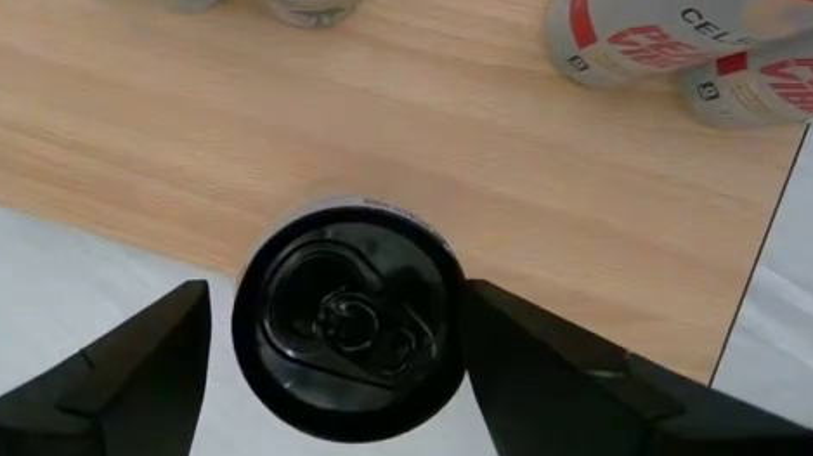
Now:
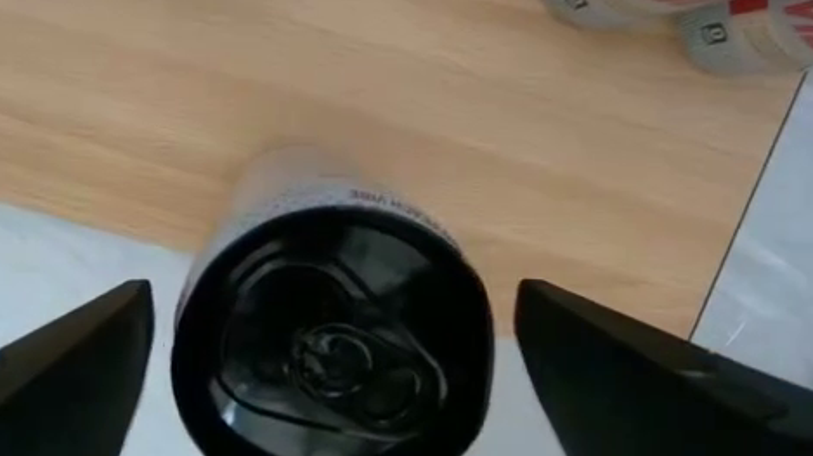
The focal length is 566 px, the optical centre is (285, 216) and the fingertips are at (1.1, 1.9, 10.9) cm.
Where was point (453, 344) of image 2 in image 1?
[440, 315]
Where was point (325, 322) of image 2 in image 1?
[344, 292]
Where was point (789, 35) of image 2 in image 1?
[768, 92]
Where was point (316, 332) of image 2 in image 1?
[337, 299]
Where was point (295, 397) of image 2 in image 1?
[321, 349]
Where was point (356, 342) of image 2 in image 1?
[367, 308]
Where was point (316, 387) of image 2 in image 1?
[337, 342]
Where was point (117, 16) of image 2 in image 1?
[190, 80]
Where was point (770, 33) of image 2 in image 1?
[753, 91]
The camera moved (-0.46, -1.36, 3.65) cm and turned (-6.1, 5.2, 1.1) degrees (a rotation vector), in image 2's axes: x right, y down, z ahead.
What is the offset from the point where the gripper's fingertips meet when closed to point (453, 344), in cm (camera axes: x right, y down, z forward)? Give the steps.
In image 1: (440, 315)
Lens distortion: small
With the camera's turn undone = (440, 315) rotated by (6.1, -5.2, -1.1) degrees = (386, 250)
Disparity in y = 250 - 344 = -94 px
Pixels from centre = 250 - 216 = 34 px
Depth = (focal length × move down - pixels from centre × move ahead) / disparity = (566 × (-1.36) - 34 × 3.65) / (-94) = (-769.76 - 124.1) / (-94) = -893.86 / (-94) = 9.5 cm
Right of the camera = (x - centre x) × depth / focal length = (453 - 285) × 9.5 / 566 = 2.8 cm
Down from the camera = (y - centre y) × depth / focal length = (344 - 216) × 9.5 / 566 = 2.1 cm
Offset = (right, down, depth) - fingertips = (2.8, 2.1, 9.5) - (1.1, 1.9, 10.9) = (1.7, 0.2, -1.4) cm
Is that point where the fingertips would close? yes
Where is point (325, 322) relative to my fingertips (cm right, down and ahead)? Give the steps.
In image 1: (344, 292)
Lens distortion: small
With the camera's turn undone = (344, 292) rotated by (6.1, -5.2, -1.1) degrees = (293, 230)
Disparity in y = 230 - 322 = -92 px
Pixels from centre = 230 - 216 = 14 px
Depth = (focal length × move down - pixels from centre × move ahead) / disparity = (566 × (-1.36) - 14 × 3.65) / (-92) = (-769.76 - 51.1) / (-92) = -820.86 / (-92) = 8.9 cm
Right of the camera = (x - centre x) × depth / focal length = (325 - 285) × 8.9 / 566 = 0.6 cm
Down from the camera = (y - centre y) × depth / focal length = (322 - 216) × 8.9 / 566 = 1.7 cm
Offset = (right, down, depth) - fingertips = (0.6, 1.7, 8.9) - (1.1, 1.9, 10.9) = (-0.5, -0.2, -2.0) cm
Is that point where the fingertips would close? yes
